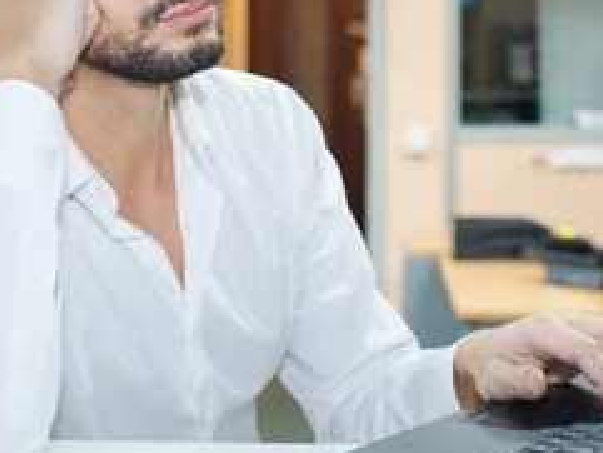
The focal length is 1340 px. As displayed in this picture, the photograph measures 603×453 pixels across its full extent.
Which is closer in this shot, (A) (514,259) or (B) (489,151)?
(A) (514,259)

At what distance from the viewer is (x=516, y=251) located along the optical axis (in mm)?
4331

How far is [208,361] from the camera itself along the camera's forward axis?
1.56 m

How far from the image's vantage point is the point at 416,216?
5.64m

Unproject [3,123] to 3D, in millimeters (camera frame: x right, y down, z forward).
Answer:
(-262, -90, 1182)

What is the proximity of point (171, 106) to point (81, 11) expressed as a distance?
1.10 ft

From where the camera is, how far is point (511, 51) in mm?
5709

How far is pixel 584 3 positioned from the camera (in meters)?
5.72

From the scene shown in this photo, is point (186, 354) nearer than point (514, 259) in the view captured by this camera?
Yes

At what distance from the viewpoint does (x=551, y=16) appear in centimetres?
572

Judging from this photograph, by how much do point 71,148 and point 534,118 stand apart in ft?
14.3

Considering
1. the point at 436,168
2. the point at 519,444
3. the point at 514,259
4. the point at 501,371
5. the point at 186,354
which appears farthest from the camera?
the point at 436,168

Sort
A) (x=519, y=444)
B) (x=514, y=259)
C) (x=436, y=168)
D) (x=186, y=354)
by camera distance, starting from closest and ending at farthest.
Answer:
1. (x=519, y=444)
2. (x=186, y=354)
3. (x=514, y=259)
4. (x=436, y=168)

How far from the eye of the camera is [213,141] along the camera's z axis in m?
1.67

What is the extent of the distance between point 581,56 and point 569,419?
4824 mm

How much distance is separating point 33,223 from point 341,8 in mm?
8661

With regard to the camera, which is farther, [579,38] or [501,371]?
[579,38]

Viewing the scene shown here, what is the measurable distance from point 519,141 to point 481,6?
0.60m

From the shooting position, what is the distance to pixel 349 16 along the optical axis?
9.70 metres

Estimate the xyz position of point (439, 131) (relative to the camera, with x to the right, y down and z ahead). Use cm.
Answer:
(58, -40, 560)

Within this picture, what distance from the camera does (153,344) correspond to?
5.05 feet

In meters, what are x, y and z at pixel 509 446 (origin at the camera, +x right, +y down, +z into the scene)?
(0.15, 0.16, 0.98)

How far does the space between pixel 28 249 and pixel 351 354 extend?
57 cm
